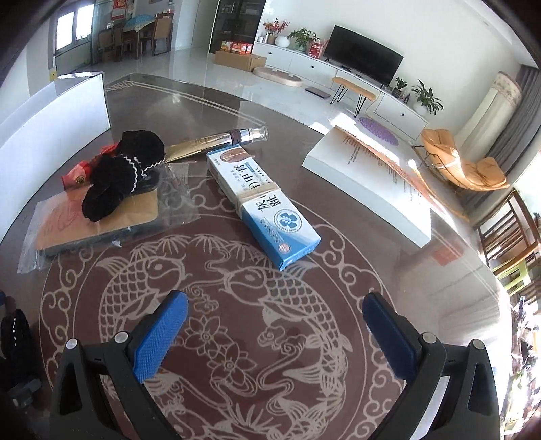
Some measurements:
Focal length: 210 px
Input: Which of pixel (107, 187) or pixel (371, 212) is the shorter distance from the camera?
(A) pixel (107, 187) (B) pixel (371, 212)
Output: (A)
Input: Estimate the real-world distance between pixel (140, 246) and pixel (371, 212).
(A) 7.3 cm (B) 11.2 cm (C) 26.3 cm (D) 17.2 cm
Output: (C)
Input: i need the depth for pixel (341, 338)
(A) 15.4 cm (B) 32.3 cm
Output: (A)
